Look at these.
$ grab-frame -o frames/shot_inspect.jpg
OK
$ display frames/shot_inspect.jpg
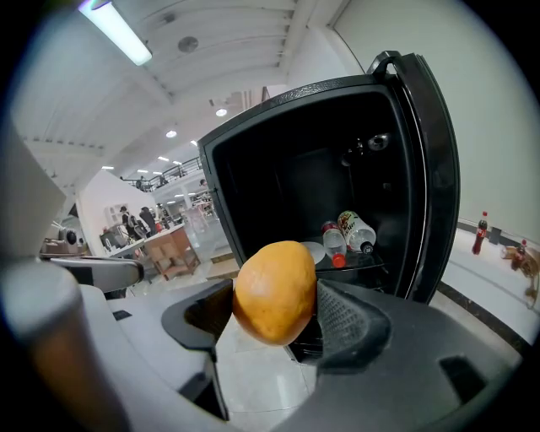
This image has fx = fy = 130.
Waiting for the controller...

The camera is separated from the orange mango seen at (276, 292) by 0.089 metres.
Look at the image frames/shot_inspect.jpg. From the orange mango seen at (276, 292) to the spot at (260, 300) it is 0.013 metres.
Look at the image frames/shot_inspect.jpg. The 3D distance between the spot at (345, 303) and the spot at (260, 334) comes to 0.072 metres.
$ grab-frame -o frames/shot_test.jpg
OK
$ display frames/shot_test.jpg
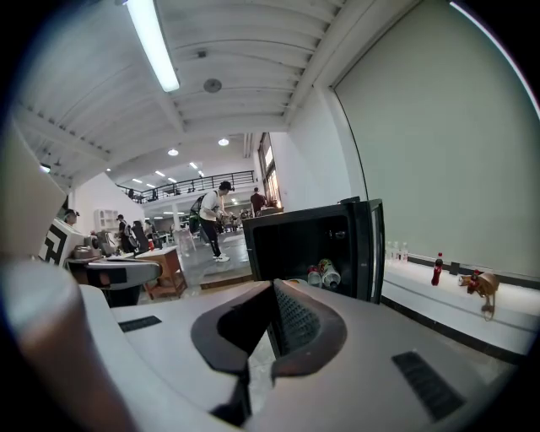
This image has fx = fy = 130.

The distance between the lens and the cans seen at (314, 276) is 0.589 metres.
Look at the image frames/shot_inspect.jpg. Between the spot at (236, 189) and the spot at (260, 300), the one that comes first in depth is the spot at (260, 300).
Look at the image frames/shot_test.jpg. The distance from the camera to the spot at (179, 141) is 1.918 metres.
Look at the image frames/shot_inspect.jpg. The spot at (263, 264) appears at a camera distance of 0.101 metres.
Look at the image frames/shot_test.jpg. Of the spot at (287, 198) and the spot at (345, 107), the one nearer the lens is the spot at (345, 107).
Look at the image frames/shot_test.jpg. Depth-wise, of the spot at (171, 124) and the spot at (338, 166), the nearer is the spot at (338, 166).
